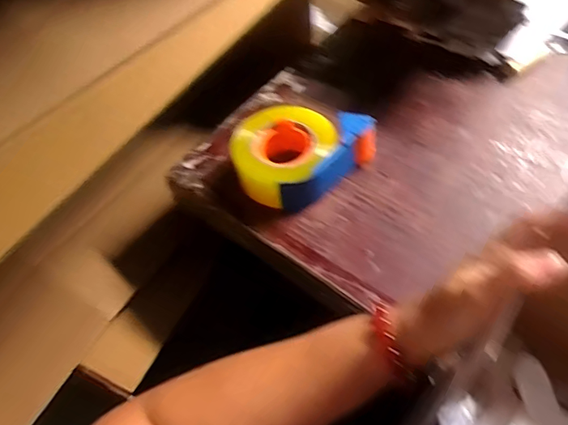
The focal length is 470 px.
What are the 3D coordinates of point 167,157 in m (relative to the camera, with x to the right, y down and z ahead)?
(-0.180, -0.087, 0.735)

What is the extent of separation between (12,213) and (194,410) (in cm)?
32.7

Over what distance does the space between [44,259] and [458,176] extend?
1.813ft

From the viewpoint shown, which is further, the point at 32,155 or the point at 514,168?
the point at 514,168

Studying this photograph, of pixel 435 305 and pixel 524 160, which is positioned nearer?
pixel 435 305

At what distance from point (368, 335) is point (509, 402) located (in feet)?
0.327

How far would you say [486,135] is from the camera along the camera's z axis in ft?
2.001

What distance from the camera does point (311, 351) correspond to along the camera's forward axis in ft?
1.144

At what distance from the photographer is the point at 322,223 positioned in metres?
0.559

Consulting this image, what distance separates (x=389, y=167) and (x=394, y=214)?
0.222ft

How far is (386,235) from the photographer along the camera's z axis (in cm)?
54.6

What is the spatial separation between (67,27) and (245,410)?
50.4 centimetres

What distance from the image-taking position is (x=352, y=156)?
22.05 inches

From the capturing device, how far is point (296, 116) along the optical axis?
590 millimetres

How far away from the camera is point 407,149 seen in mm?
609

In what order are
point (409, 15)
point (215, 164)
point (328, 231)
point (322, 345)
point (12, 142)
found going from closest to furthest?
point (322, 345) → point (12, 142) → point (328, 231) → point (215, 164) → point (409, 15)

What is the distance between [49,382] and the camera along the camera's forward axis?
1.951 ft

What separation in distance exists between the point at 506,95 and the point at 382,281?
34.9cm

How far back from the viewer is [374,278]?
0.516m

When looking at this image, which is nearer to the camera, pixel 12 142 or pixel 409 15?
pixel 12 142

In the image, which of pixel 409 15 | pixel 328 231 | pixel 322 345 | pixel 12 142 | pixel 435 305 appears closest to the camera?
pixel 435 305

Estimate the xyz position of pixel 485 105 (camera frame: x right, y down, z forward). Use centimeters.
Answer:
(28.7, -15.1, 64.0)

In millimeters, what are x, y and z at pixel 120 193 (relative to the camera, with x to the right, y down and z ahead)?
(-238, -31, 702)
